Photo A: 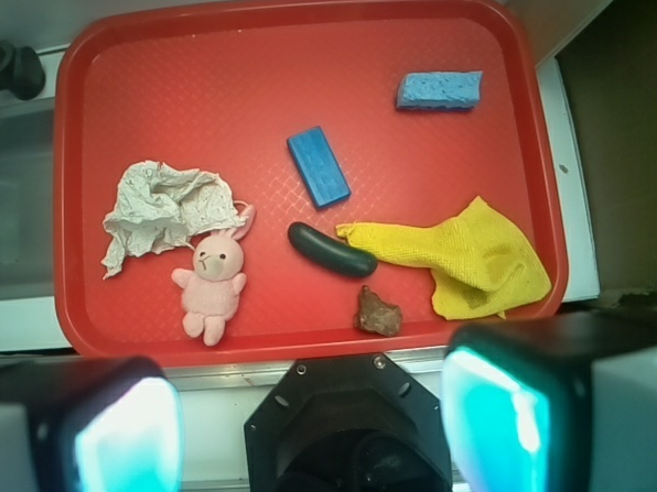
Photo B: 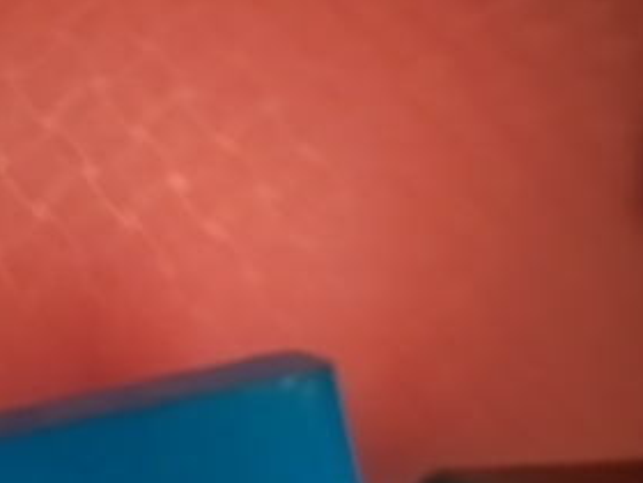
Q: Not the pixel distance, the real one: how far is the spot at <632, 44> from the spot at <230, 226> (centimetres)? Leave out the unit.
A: 6
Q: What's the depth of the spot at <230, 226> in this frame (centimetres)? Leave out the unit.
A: 10
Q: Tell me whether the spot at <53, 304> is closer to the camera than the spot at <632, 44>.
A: yep
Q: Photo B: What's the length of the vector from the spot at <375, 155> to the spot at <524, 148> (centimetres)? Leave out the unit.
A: 2
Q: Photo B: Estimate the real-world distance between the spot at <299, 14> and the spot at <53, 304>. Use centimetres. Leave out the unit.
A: 5
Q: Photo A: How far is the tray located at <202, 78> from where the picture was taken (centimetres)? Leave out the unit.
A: 30
